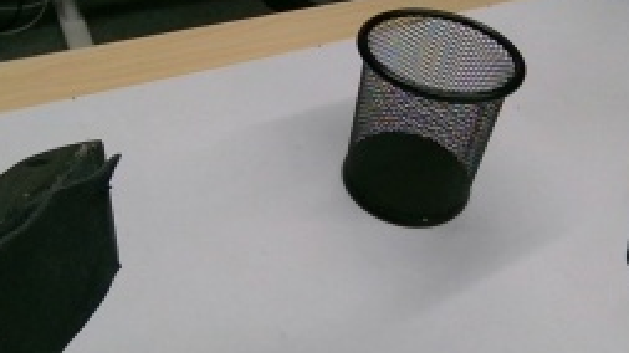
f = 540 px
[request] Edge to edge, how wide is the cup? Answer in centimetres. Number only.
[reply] 7.5
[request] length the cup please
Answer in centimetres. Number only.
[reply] 12.6
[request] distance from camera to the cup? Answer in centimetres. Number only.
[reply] 27.0
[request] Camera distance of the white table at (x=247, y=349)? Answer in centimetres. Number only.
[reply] 25.3
